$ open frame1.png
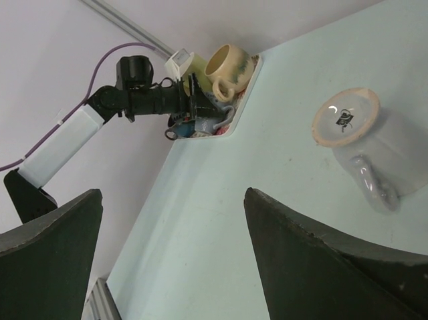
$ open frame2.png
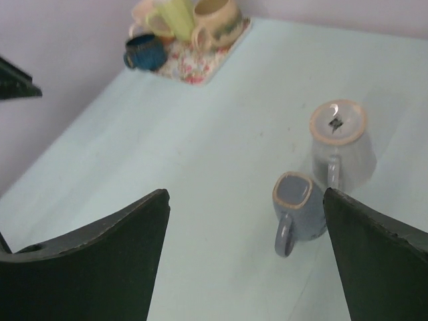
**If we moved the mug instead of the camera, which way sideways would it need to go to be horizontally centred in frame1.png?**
Left.

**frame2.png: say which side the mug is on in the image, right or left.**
Right.

